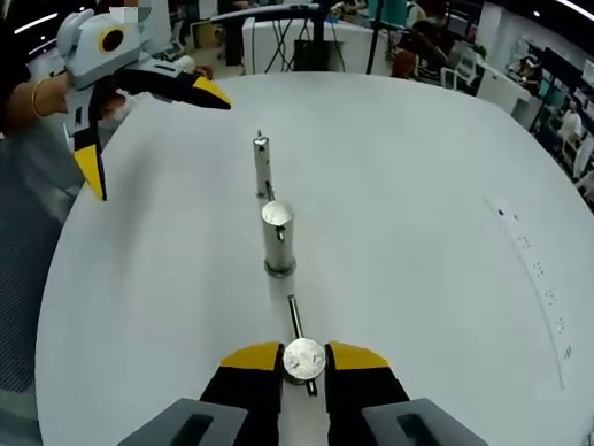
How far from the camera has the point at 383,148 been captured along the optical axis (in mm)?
309

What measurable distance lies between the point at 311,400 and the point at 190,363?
90 millimetres

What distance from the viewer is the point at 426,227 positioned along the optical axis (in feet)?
0.744

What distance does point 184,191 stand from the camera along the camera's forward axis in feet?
0.811

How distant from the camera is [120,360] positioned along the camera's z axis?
0.132 metres

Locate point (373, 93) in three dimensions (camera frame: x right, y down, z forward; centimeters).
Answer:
(16.3, -27.4, 44.5)

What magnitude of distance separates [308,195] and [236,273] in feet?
0.350

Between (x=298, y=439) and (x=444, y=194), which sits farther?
(x=444, y=194)

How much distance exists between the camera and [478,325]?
0.159m

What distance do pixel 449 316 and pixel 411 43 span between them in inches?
92.13

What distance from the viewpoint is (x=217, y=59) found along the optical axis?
3251 millimetres

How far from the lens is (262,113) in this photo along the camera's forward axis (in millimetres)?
361

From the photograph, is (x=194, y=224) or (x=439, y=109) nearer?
(x=194, y=224)

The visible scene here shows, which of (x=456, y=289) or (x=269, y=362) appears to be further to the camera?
(x=456, y=289)

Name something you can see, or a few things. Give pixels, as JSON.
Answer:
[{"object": "cotter pin", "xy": [295, 320]}]

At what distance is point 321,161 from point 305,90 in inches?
9.43

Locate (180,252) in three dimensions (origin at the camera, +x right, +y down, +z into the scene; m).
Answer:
(-0.104, 0.025, 0.199)

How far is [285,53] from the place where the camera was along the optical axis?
63.84 inches
